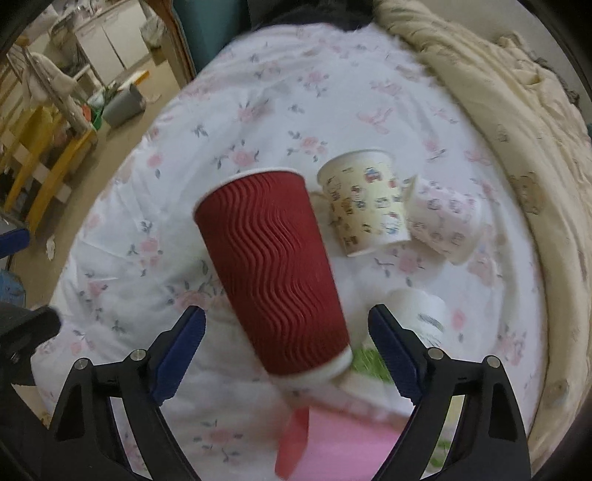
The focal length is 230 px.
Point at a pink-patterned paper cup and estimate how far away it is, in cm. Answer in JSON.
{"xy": [441, 222], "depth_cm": 15.1}
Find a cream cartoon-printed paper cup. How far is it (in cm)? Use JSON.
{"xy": [363, 201], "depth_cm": 14.9}
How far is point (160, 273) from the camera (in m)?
0.189
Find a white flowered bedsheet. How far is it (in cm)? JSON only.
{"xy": [280, 111], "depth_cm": 24.2}
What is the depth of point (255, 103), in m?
0.247
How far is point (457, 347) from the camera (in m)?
0.160
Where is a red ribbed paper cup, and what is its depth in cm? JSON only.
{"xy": [271, 274], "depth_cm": 12.2}
